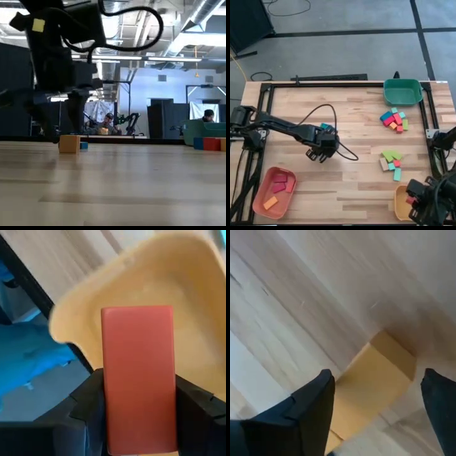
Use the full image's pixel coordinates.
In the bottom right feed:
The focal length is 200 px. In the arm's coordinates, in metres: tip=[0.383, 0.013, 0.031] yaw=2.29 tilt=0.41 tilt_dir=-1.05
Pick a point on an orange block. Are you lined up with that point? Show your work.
Orange block: at (372, 384)
Going straight down, the gripper lands at: (377, 380)
Error right in the image ≈ -0.002 m
Error up in the image ≈ -0.001 m
Image right, in the arm's axes = (cos(yaw), sin(yaw)) = (cos(2.29), sin(2.29)) = (-0.659, 0.752)
Image up, in the arm's axes = (-sin(yaw), cos(yaw)) = (-0.752, -0.659)
Move = error right × image right + error up × image up = -0.002 × (-0.659, 0.752) + (-0.001) × (-0.752, -0.659) = (0.002, -0.001) m
Goal = tip + move = (0.383, 0.013) + (0.002, -0.001) = (0.385, 0.012) m
Distance to move = √(0.002² + (-0.001)²) = 0.002 m
Lined up (within 0.02 m)? 0.002 < 0.02, so yes
